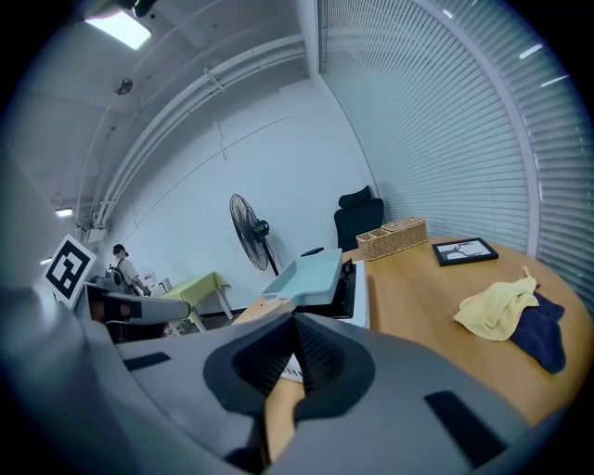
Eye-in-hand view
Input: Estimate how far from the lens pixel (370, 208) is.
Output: 1086 mm
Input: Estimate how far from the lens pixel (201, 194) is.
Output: 1484 mm
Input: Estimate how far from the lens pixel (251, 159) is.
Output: 1358 mm
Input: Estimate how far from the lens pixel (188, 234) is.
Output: 1603 mm
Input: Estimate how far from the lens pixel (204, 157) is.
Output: 1397 mm
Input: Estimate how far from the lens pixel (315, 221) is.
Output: 1422 mm
